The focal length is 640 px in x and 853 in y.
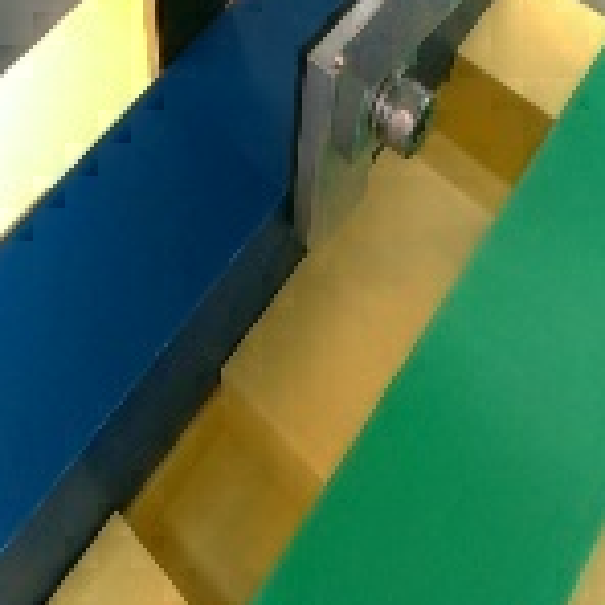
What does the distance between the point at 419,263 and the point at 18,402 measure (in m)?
0.096

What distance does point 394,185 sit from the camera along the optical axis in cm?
17.0

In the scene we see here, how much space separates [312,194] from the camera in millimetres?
137

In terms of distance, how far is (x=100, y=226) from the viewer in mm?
138

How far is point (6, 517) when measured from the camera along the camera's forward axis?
11.2 centimetres

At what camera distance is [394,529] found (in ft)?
0.351

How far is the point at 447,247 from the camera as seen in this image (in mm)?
163

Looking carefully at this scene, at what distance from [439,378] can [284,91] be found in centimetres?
6.8

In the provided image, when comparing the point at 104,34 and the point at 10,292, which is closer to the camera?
the point at 10,292

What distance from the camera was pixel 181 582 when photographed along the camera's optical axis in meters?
0.150

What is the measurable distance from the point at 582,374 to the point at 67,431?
0.095 metres

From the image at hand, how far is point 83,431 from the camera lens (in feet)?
0.394

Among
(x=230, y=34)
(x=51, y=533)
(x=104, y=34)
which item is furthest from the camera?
(x=104, y=34)

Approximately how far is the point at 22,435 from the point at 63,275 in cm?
2.8

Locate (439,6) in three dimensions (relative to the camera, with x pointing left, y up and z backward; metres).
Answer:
(-0.025, 0.040, -0.118)

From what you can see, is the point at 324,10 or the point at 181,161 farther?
the point at 324,10

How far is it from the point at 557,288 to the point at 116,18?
13.6cm

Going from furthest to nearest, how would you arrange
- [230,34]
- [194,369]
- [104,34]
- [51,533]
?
[104,34]
[230,34]
[194,369]
[51,533]

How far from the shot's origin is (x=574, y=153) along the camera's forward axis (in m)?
0.140

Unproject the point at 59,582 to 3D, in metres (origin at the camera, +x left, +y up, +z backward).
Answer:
(0.049, -0.043, -0.124)

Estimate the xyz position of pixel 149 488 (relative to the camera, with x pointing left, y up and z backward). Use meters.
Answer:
(0.035, -0.032, -0.145)

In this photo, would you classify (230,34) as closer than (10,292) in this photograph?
No

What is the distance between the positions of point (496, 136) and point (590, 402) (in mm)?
95
